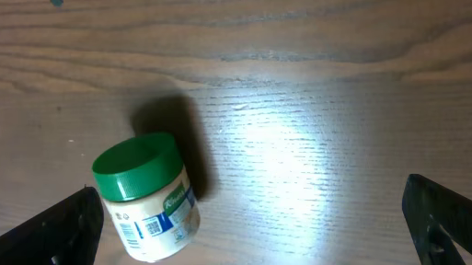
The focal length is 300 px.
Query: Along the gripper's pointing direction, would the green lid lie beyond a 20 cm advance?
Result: no
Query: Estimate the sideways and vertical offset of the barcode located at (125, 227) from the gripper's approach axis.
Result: 8.9 cm to the left, 10.8 cm down
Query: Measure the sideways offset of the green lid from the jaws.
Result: 7.5 cm to the left
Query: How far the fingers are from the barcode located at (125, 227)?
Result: ~16.5 cm
